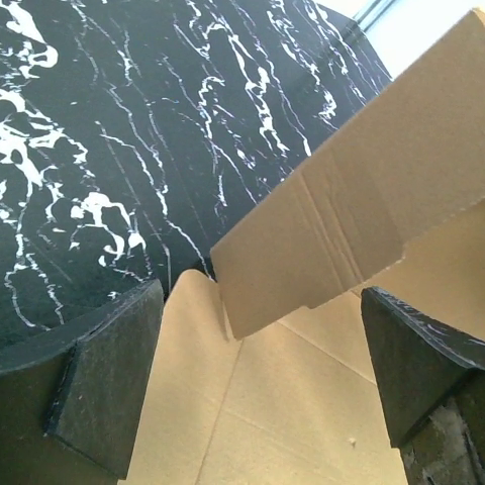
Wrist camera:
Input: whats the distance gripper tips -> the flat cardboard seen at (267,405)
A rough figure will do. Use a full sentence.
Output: Measured at the fingertips, my distance to the flat cardboard seen at (267,405) is 11 centimeters.
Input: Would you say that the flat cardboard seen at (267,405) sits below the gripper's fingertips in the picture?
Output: Yes.
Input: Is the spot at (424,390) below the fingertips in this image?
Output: Yes.
